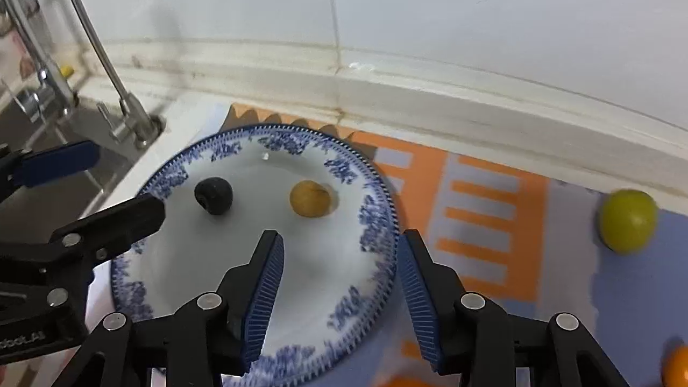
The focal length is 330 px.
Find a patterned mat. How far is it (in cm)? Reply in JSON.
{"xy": [496, 209], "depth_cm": 22.0}
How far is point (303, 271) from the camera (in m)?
0.204
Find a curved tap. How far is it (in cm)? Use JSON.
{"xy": [91, 34], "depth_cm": 24.3}
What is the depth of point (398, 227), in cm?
20.8
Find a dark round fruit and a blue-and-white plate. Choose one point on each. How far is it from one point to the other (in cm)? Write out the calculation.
Dark round fruit: at (214, 195), depth ≈ 22.9 cm
Blue-and-white plate: at (373, 209), depth ≈ 22.2 cm
Offset in the image plane ≈ 11.5 cm
Depth offset = 22.9 − 22.2 = 0.7 cm
Straight-line distance = √(offset in the image plane² + depth offset²) = √(11.5² + 0.7²) = 11.5 cm
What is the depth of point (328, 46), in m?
0.281
